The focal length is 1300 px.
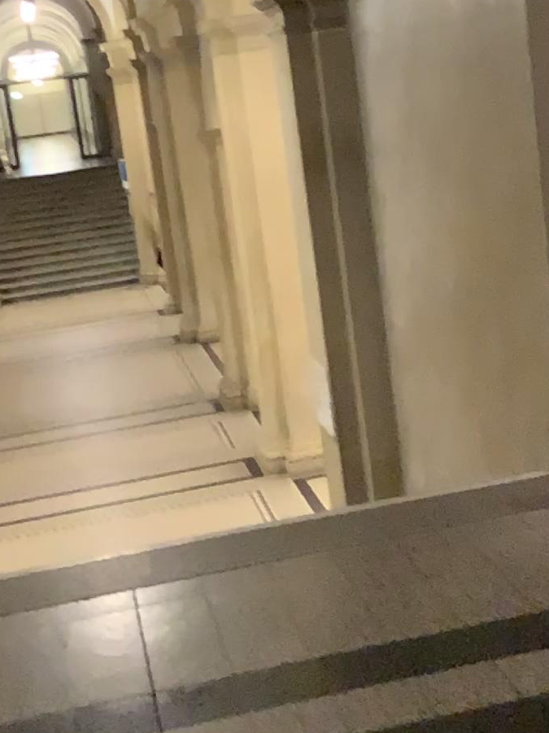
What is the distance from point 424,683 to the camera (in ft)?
10.2

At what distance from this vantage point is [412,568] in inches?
149

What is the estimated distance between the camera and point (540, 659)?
314 cm

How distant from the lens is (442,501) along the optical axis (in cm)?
433

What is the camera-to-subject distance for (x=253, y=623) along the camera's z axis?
11.6 ft

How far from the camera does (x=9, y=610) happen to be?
151 inches
